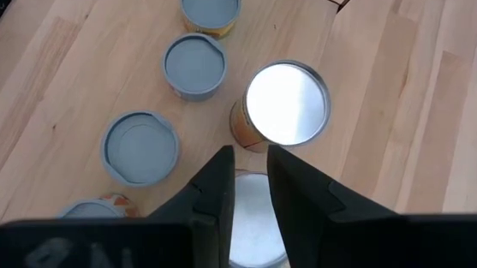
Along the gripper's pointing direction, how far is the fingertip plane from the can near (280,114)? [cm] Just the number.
10.1

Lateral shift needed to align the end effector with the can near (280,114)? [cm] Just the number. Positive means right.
2.7

